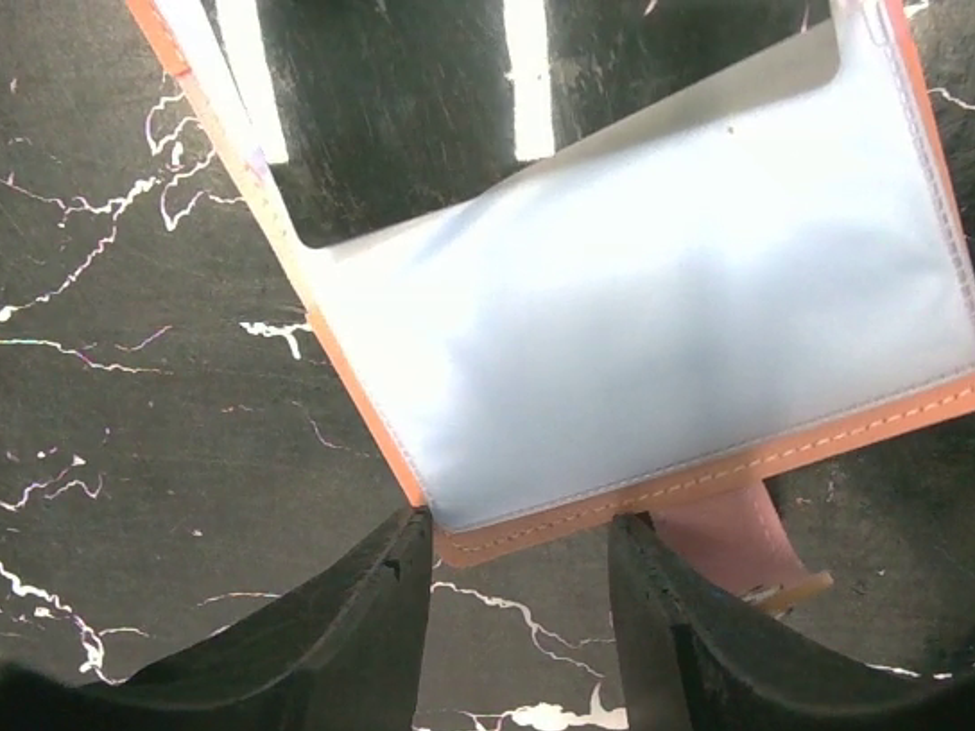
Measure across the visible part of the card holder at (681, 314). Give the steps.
Physical size ≈ 10.1 cm
Opposite edges: (294, 284), (927, 107)
Size in pixels = √((927 − 294)² + (284 − 107)²) = 657 px
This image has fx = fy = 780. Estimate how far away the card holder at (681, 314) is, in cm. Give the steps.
Depth = focal length × physical size ÷ size in pixels = 780 × 10.1 ÷ 657 = 12.0 cm
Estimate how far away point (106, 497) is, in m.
0.170
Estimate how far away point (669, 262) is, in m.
0.117
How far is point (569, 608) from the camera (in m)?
0.162
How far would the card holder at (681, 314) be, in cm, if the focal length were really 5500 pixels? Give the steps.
Depth = focal length × physical size ÷ size in pixels = 5500 × 10.1 ÷ 657 = 84.6 cm
